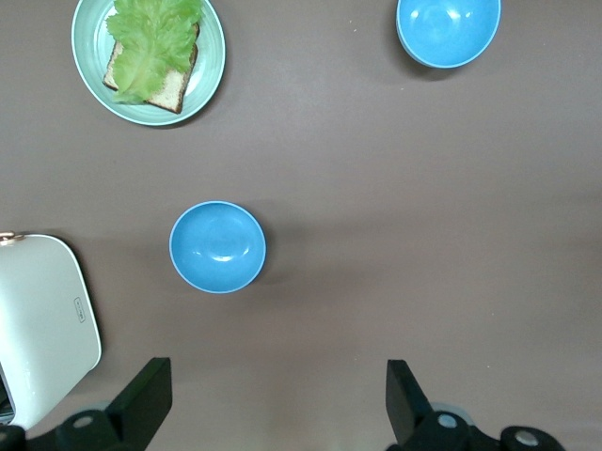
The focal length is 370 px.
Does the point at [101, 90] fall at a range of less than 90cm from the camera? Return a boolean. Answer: True
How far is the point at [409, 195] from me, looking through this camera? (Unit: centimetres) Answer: I'd say 56.3cm.
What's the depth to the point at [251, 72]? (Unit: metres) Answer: I'd estimate 0.517m.
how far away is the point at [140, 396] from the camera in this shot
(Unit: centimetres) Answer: It's roughly 12.2cm from the lens.
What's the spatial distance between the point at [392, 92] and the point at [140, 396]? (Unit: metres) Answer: My estimate is 0.517m.
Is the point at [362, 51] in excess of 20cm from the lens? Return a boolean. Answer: True
